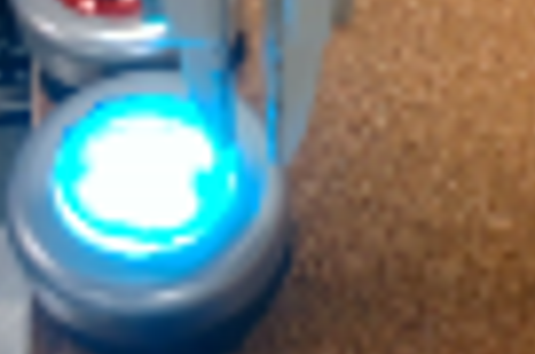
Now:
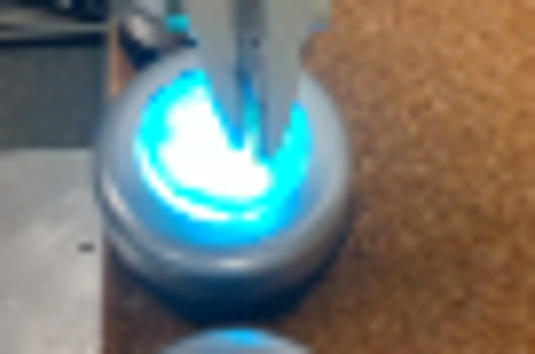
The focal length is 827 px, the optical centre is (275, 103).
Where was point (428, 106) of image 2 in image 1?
[370, 123]
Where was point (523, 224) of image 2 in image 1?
[474, 234]
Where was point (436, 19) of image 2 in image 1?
[371, 37]
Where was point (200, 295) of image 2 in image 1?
[130, 336]
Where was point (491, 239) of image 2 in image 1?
[442, 254]
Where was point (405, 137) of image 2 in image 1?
[347, 156]
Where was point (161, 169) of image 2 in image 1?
[77, 202]
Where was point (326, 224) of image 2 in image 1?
[258, 246]
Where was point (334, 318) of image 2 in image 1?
[281, 351]
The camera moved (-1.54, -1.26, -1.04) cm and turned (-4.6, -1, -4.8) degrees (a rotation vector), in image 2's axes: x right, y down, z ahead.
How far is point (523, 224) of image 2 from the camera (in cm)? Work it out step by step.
In image 1: (474, 234)
Lens distortion: small
Without the rotation = (474, 234) rotated by (4.6, 1, 4.8) degrees = (478, 184)
Shift in x = 478 - 523 = -45 px
Pixels from centre = 478 - 275 = 203 px
Depth = (focal length · move right - pixels from centre · move ahead) / shift = (827 · (-1.54) - 203 · (-1.04)) / (-45) = (-1273.58 - (-211.12)) / (-45) = -1062.46 / (-45) = 23.6 cm
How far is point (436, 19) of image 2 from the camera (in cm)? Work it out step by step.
In image 1: (371, 37)
Lens distortion: small
Without the rotation = (371, 37) rotated by (4.6, 1, 4.8) degrees = (395, -22)
Shift in x = 395 - 436 = -41 px
Pixels from centre = 395 - 275 = 120 px
Depth = (focal length · move right - pixels from centre · move ahead) / shift = (827 · (-1.54) - 120 · (-1.04)) / (-41) = (-1273.58 - (-124.8)) / (-41) = -1148.78 / (-41) = 28.0 cm
